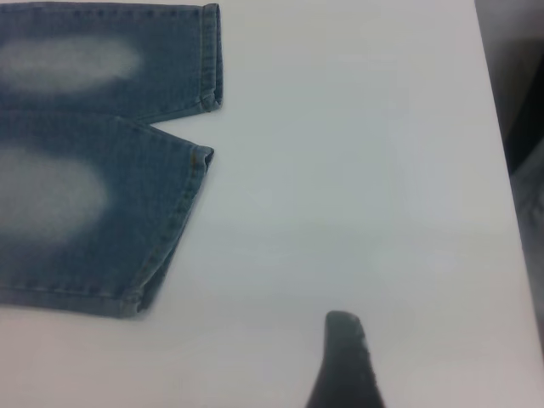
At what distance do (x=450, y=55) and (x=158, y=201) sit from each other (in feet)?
1.225

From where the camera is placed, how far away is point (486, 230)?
48.5 cm

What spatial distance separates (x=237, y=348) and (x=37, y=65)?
42.7cm

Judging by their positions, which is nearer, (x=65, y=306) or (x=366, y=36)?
(x=65, y=306)

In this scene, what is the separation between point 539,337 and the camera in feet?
1.418

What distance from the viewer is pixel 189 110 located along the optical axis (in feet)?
1.895

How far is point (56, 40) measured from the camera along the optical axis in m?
0.645

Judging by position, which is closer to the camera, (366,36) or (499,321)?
(499,321)

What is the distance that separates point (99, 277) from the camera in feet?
1.533

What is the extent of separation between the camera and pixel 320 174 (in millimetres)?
525

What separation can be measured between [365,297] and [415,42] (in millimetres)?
332

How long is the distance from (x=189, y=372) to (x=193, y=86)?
1.061ft

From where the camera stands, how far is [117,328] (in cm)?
44.7

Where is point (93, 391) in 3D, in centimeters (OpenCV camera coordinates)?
(-13.9, 14.7, 41.9)

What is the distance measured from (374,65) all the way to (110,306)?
39.0 cm

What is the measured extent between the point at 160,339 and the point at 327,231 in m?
0.180

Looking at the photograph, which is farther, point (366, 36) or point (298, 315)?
point (366, 36)

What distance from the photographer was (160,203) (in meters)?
0.514

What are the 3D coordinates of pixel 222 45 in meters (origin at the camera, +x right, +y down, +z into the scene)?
(-0.054, -0.197, 0.628)

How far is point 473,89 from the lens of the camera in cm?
57.6

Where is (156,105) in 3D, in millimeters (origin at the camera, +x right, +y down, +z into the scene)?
(-124, -116, 584)
